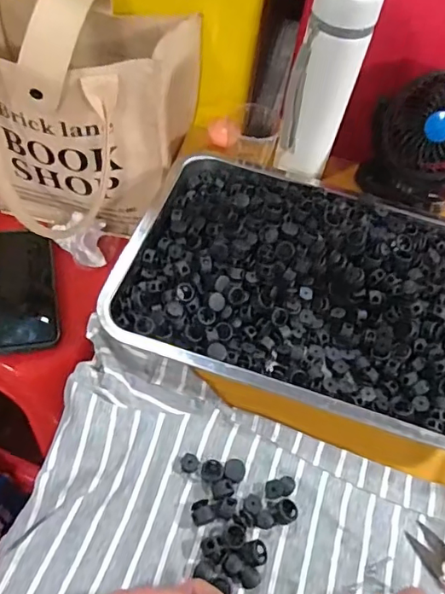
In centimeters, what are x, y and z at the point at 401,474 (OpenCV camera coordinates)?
(14.4, 14.2, 41.9)

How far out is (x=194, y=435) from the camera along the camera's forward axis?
0.420 meters

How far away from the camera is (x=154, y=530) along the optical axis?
377mm

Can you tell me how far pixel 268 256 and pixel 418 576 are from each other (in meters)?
0.279

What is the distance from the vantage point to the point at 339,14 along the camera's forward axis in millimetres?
465

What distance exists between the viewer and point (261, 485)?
0.401 meters

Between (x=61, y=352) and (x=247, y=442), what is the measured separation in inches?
9.76

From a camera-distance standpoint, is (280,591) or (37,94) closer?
(280,591)

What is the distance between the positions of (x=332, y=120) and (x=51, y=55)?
282mm

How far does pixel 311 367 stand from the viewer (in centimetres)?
45.5

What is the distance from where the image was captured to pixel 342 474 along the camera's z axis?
41.4 cm

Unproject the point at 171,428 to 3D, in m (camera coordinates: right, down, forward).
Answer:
(-0.042, 0.107, 0.421)

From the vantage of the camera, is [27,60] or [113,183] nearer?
[27,60]

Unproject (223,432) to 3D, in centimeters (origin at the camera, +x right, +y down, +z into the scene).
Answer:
(0.1, 11.1, 42.4)

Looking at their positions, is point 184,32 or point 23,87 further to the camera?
point 184,32

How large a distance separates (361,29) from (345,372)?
0.996 feet

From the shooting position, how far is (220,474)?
0.401 meters

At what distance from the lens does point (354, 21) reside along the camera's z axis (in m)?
0.469

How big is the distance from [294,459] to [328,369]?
0.091m

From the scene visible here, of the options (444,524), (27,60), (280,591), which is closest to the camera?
(280,591)

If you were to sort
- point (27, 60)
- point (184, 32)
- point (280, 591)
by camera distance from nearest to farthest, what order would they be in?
1. point (280, 591)
2. point (27, 60)
3. point (184, 32)

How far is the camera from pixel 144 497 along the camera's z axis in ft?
1.280

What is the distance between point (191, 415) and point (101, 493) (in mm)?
93
